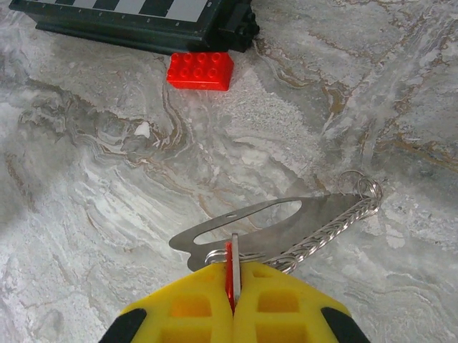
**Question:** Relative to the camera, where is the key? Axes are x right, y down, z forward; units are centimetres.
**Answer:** [0.0, 2.8, 8.2]

